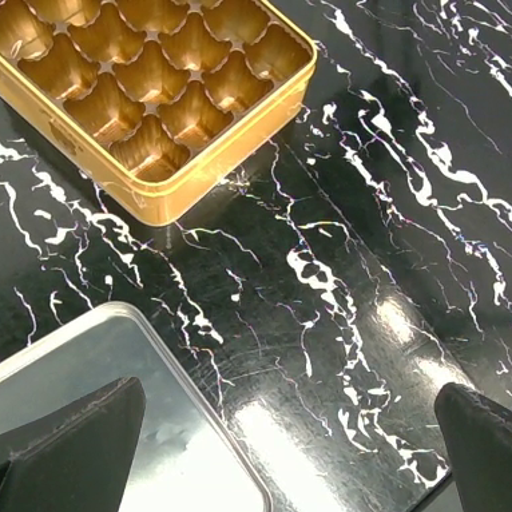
Q1. How far across, left or right, is the gold tin at pixel column 122, row 63 from the jaws, in centimetres?
A1. 12.2 centimetres left

